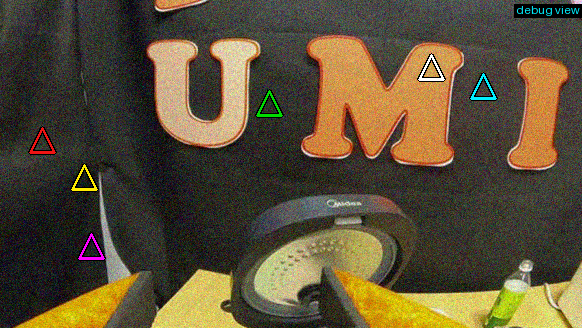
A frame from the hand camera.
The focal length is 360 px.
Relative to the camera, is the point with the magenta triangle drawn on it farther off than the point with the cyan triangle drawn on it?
Yes

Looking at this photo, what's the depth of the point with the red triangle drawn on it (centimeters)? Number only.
75.2

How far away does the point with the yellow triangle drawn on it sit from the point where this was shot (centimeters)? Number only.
92.9

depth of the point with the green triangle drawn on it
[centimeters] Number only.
83.7

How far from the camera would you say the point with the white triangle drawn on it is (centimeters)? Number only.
73.8

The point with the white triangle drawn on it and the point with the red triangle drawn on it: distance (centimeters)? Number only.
100.2

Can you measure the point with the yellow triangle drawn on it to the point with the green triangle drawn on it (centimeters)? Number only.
61.9

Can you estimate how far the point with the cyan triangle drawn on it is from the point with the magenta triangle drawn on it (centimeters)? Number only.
124.7

